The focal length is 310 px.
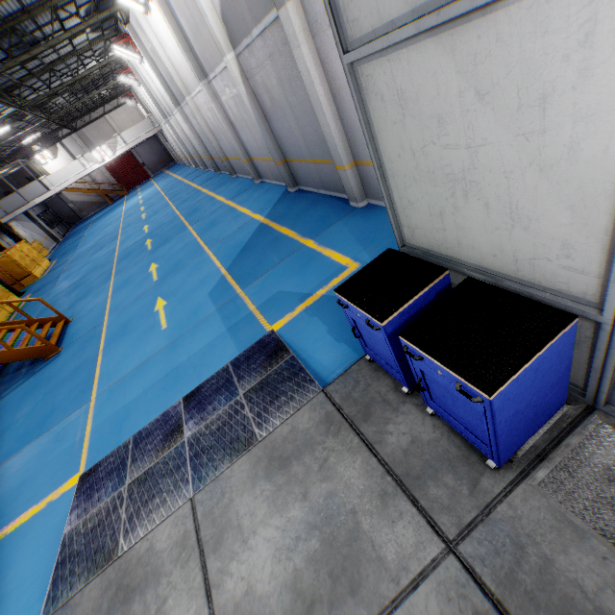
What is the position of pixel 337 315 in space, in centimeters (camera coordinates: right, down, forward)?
(51, 14, 516)

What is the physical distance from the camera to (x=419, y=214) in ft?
9.75

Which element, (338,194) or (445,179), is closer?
(445,179)

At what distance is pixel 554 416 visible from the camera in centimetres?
267

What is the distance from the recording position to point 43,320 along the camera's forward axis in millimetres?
10930

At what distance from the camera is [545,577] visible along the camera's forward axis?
6.74ft

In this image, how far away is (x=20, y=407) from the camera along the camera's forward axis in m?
7.92

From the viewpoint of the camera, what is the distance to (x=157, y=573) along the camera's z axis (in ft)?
10.5

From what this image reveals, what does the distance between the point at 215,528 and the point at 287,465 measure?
968mm

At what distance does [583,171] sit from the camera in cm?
163

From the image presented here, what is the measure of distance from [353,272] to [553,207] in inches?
158

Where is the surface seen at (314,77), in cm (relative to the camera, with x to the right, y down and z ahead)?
(14, -450, 602)

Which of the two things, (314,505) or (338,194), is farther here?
(338,194)

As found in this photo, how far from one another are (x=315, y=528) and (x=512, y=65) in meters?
3.67

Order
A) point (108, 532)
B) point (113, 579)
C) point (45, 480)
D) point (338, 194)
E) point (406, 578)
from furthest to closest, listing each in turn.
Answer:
point (338, 194) → point (45, 480) → point (108, 532) → point (113, 579) → point (406, 578)

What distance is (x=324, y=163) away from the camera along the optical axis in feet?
27.1

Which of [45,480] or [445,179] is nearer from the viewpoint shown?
[445,179]

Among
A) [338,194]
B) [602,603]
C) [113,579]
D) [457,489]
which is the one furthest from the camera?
[338,194]

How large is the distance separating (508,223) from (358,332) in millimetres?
1795

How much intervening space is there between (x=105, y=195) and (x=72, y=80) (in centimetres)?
2200

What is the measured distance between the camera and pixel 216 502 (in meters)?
3.47

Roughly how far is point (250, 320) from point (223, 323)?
0.75 meters

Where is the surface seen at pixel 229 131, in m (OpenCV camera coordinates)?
(-3.22, -7.25, 12.65)
